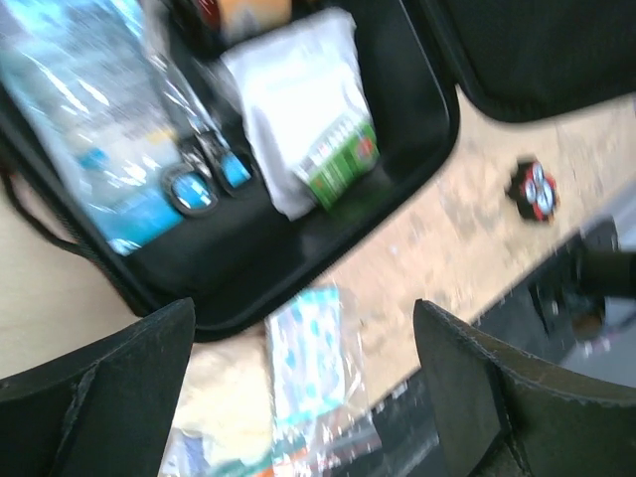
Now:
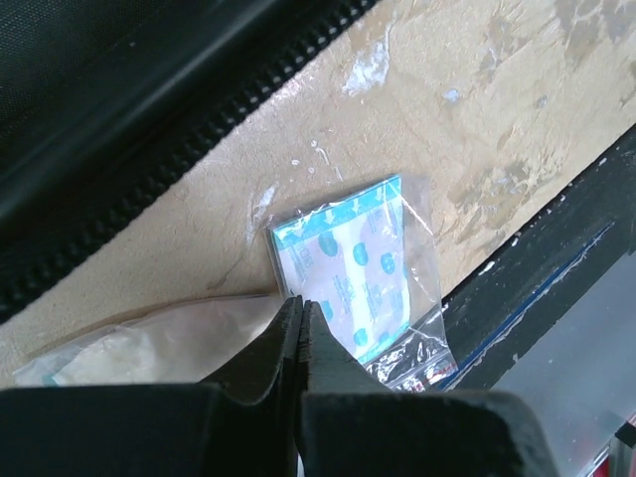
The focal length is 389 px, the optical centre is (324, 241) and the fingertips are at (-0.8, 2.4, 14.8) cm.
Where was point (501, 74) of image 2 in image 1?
[421, 241]
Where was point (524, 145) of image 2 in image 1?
[443, 281]
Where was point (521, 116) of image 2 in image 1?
[437, 264]
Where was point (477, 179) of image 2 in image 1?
[415, 298]
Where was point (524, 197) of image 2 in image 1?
[451, 312]
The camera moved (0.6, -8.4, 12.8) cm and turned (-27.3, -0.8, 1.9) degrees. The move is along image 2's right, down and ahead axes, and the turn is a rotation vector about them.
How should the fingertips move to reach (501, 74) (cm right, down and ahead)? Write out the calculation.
Same point in image 1: (421, 241)
Lens distortion: small
With the camera's turn undone = (421, 241) rotated by (27.3, 0.8, -1.9) degrees = (436, 36)
Disparity in x = 436 - 501 = -65 px
Pixels from centre = 436 - 324 = 112 px
Depth = (focal length × move right - pixels from centre × move ahead) / disparity = (389 × 0.6 - 112 × 12.8) / (-65) = (233.4 - 1433.6) / (-65) = -1200.2 / (-65) = 18.5 cm
Right of the camera ≈ 8.5 cm
Down from the camera ≈ -8.1 cm
Offset = (right, down, depth) - fingertips = (8.5, -8.1, 18.5) - (-0.8, 2.4, 14.8) = (9.3, -10.5, 3.7) cm
If I closed now, would that point be between the fingertips? no
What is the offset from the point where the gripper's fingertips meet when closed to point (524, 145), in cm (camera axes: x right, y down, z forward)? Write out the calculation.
Same point in image 1: (443, 281)
Lens distortion: small
With the camera's turn undone = (443, 281) rotated by (27.3, 0.8, -1.9) degrees = (456, 83)
Disparity in x = 456 - 524 = -68 px
Pixels from centre = 456 - 324 = 132 px
Depth = (focal length × move right - pixels from centre × move ahead) / disparity = (389 × 0.6 - 132 × 12.8) / (-68) = (233.4 - 1689.6) / (-68) = -1456.2 / (-68) = 21.4 cm
Right of the camera ≈ 11.1 cm
Down from the camera ≈ -5.4 cm
Offset = (right, down, depth) - fingertips = (11.1, -5.4, 21.4) - (-0.8, 2.4, 14.8) = (11.9, -7.8, 6.6) cm
If I closed now, would that point be between the fingertips? no
